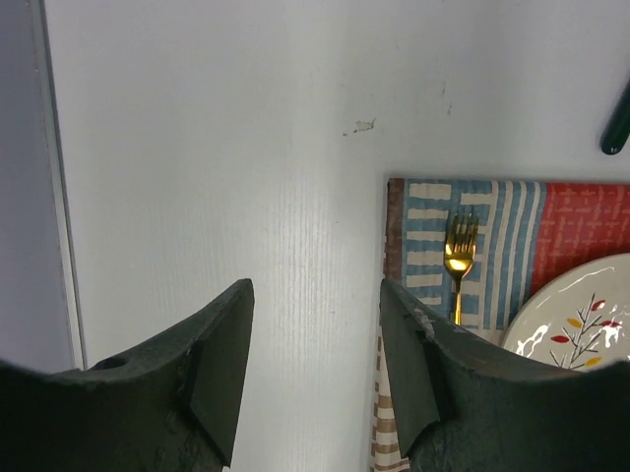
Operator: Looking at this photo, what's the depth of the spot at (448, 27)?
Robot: I'd say 11.4 in.
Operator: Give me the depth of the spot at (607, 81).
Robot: It's roughly 11.2 in from the lens.
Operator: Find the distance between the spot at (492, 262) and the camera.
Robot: Roughly 12.5 in from the viewpoint.
